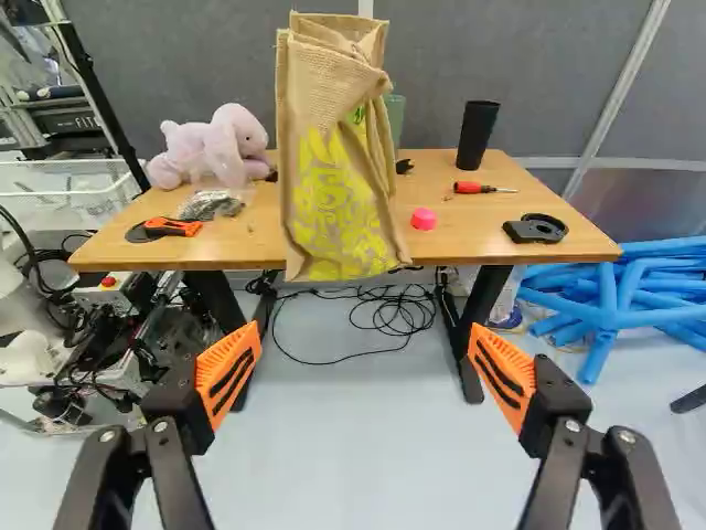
Which sits further from the lens, the table at (259, 226) or point (471, 62)? Use a full sentence.
Out of point (471, 62) and the table at (259, 226), the one further from the camera is point (471, 62).
Hey, which is nearer the camera, point (477, 489) or point (159, 462)? Use a full sentence.
Depth-wise, of point (477, 489) and point (159, 462), the nearer is point (159, 462).
Compute the depth of point (460, 163) in camera coordinates. Use a full sentence.
The camera sees point (460, 163) at a depth of 80 cm.
In this picture, how far from the camera is point (186, 505)? Use a full sentence.
The distance between the lens and point (186, 505) is 8 cm.
Which is farther out, point (573, 61) or point (305, 200)? Use a full sentence.
Ranking point (573, 61) and point (305, 200) by depth, the farther comes out as point (573, 61).
